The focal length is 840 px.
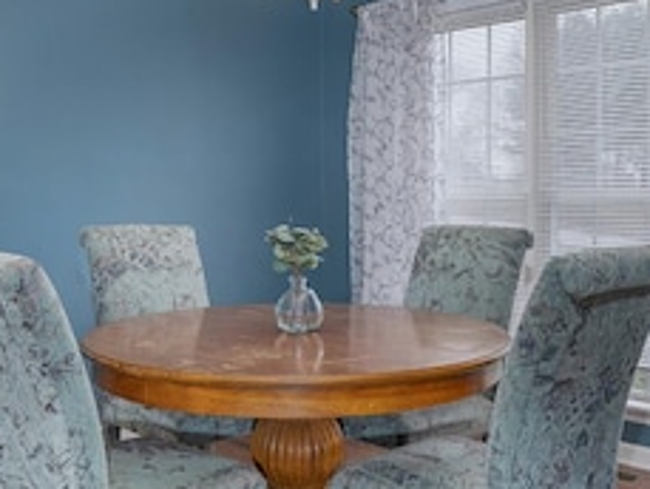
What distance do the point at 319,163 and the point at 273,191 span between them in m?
0.37

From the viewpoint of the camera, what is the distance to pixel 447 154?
14.5 feet

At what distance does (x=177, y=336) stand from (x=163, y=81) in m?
2.11

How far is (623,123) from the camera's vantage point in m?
3.80

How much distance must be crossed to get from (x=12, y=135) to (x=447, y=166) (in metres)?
2.14

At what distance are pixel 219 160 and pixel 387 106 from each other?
3.02 feet

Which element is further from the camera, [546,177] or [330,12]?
[330,12]

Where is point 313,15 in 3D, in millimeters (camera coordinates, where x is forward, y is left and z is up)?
(4877, 78, 1324)

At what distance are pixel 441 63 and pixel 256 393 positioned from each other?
2923 mm

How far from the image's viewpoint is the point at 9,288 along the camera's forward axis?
1.63 m

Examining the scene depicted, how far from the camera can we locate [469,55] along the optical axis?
14.1 feet

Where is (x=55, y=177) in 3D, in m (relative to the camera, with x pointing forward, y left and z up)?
(3.74, 1.22, 0.30)

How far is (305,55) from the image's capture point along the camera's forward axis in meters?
4.82

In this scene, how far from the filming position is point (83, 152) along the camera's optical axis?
383cm

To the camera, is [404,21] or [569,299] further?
[404,21]

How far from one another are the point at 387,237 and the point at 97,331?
2184 mm

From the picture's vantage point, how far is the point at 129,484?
2.01 metres

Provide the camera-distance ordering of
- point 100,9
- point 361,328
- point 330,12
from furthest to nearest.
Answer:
1. point 330,12
2. point 100,9
3. point 361,328

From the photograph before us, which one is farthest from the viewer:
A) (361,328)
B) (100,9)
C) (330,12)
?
(330,12)

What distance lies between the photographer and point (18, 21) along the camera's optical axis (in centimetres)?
359

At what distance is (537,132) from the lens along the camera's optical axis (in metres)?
4.07

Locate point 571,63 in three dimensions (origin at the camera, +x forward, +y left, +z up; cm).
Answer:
(394, -112, 83)
